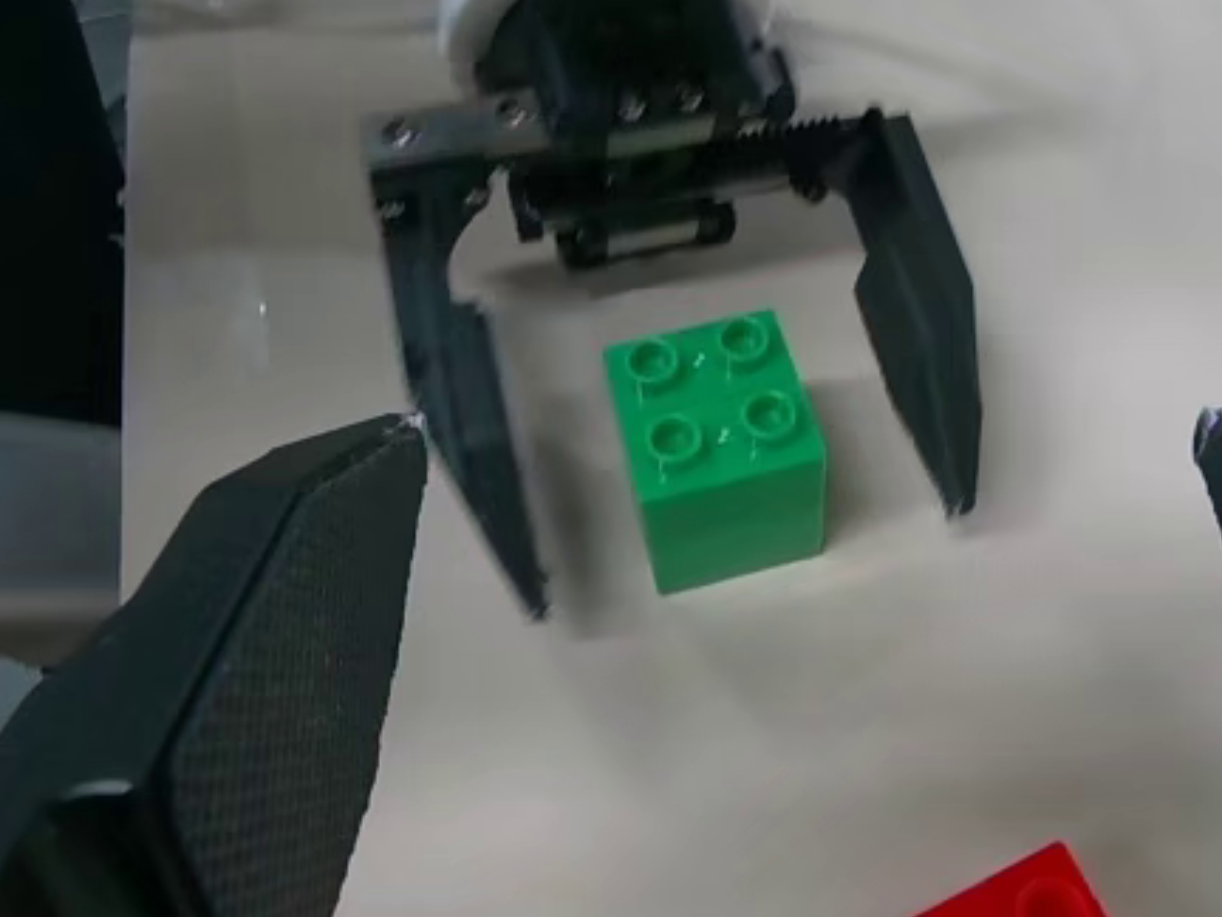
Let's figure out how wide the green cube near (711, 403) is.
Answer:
3.1 cm, roughly.
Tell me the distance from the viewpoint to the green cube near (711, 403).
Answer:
18.2 cm from the camera.
